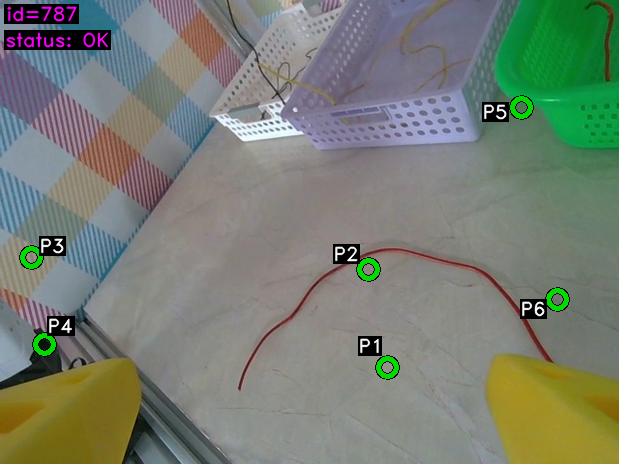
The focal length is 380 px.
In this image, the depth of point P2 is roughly 39.5 cm.
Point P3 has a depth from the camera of 68.9 cm.
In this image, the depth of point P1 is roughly 32.5 cm.
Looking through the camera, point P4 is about 44.0 cm away.
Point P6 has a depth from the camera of 28.1 cm.
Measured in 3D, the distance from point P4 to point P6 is 52.4 cm.
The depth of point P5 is 39.6 cm.
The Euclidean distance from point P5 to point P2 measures 23.5 cm.
